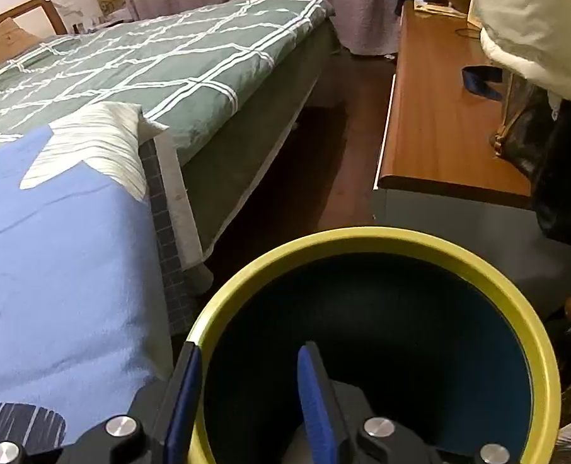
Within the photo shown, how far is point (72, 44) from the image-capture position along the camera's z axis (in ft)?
6.922

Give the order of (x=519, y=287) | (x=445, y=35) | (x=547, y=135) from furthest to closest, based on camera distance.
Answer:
(x=445, y=35), (x=519, y=287), (x=547, y=135)

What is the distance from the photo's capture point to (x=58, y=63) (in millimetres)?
1729

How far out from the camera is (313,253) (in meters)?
0.284

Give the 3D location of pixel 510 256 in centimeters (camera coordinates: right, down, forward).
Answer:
(36.7, 3.2, 55.1)

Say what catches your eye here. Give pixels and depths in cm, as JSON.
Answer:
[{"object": "yellow-rimmed bin", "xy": [543, 351], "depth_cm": 19.2}, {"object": "green checked quilt", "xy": [140, 67], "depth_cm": 120.2}, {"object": "blue star-patterned cover", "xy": [33, 256], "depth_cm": 23.5}, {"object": "wooden desk", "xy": [442, 130], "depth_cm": 63.2}]

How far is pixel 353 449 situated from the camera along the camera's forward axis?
0.071 m

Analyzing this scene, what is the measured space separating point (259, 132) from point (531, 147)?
2.749 feet

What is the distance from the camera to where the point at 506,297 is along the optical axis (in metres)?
0.229

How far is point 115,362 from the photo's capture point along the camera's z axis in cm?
17.1

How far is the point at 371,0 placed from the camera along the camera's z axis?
229.5 centimetres

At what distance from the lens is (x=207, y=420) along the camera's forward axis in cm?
20.4

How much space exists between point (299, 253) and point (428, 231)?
366 millimetres

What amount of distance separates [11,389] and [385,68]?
2800 mm

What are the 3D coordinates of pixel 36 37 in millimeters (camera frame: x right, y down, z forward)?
(-1706, -1433, 2074)

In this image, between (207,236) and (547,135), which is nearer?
(547,135)

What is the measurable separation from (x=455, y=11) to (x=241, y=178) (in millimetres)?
1208

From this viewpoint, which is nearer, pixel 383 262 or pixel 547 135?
pixel 383 262
